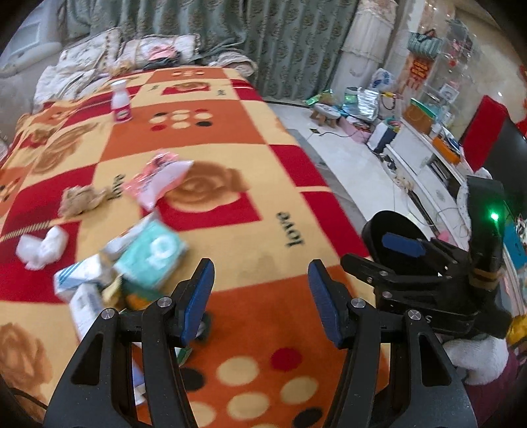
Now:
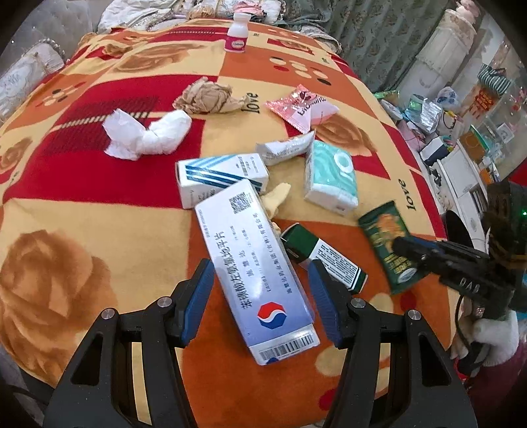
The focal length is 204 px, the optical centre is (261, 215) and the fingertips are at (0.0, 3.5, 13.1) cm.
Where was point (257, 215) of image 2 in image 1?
[89, 310]
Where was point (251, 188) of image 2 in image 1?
[86, 290]
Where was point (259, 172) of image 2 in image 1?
[94, 273]
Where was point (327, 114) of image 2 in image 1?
[179, 175]
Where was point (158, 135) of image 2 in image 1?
[45, 251]
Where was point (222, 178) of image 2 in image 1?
[74, 283]
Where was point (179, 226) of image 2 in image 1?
[66, 315]
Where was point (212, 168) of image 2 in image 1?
[70, 276]
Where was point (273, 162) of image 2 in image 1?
[117, 255]
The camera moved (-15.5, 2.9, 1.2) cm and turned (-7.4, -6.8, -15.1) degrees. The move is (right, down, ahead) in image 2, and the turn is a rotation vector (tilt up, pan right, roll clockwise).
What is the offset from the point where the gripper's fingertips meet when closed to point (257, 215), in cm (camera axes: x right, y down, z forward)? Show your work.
Match in image 1: (89, 310)
Lens distortion: too large to triangulate
Depth by eye ≈ 13.3 cm
Right of the camera = (x - centre x) × depth / focal length = (257 - 261) × 13.3 / 204 = -0.3 cm
Down from the camera = (y - centre y) × depth / focal length = (215 - 215) × 13.3 / 204 = 0.0 cm
From the fingertips = (right, down, depth) - fingertips = (-0.3, 0.0, 13.3) - (0.0, 3.5, 13.1) = (-0.3, -3.5, 0.2) cm
Between the fingers? no
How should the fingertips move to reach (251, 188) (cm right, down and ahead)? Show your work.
Match in image 1: (86, 290)
Lens distortion: too large to triangulate
Depth by eye ≈ 14.0 cm
Right of the camera = (x - centre x) × depth / focal length = (251 - 261) × 14.0 / 204 = -0.7 cm
Down from the camera = (y - centre y) × depth / focal length = (188 - 215) × 14.0 / 204 = -1.9 cm
From the fingertips = (right, down, depth) - fingertips = (-0.7, -1.9, 14.0) - (0.0, 3.5, 13.1) = (-0.7, -5.4, 0.9) cm
Between the fingers? no
